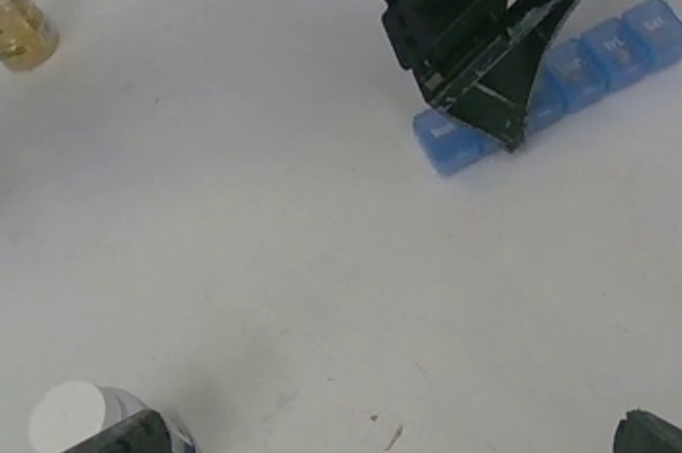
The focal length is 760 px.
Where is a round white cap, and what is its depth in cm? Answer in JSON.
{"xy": [71, 414], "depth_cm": 34.1}
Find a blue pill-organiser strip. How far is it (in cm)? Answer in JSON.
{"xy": [630, 47], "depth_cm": 45.6}
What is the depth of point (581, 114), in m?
0.462
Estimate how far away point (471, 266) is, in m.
0.432
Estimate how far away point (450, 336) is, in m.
0.415
